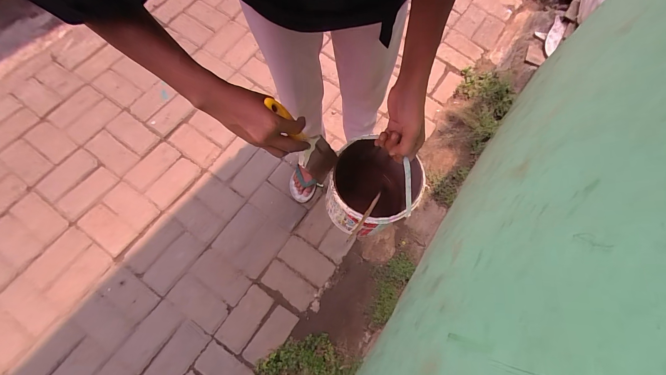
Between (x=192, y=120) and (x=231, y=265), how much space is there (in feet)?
2.13

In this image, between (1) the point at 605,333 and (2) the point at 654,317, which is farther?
(1) the point at 605,333

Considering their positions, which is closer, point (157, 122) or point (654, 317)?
point (654, 317)

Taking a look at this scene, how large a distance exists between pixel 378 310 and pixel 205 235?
675mm

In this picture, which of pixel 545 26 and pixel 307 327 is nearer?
pixel 307 327

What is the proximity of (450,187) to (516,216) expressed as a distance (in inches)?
24.04

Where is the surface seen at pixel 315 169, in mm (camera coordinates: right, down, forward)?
(-30, -32, 522)

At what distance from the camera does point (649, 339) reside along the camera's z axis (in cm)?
25.1

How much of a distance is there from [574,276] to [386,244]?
775 millimetres

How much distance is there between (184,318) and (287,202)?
527 mm

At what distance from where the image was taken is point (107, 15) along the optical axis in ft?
1.02

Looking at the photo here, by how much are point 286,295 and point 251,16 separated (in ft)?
2.81

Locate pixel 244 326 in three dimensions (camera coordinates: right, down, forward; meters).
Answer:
(-0.299, 0.471, 1.004)

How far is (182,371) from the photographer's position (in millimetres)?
954

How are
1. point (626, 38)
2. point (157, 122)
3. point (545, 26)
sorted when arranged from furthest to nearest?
point (545, 26) > point (157, 122) > point (626, 38)

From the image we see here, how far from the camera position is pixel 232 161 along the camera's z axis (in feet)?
3.99

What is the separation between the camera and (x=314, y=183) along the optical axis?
117.6 cm

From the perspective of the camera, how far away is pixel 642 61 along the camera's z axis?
1.770 feet

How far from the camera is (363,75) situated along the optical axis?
75.8 cm

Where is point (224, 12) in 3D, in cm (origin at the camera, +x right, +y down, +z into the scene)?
(-55.3, -89.1, 151.4)

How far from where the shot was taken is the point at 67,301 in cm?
98.4

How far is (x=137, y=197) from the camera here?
3.756ft

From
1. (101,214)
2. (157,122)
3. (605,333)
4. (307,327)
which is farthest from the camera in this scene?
(157,122)
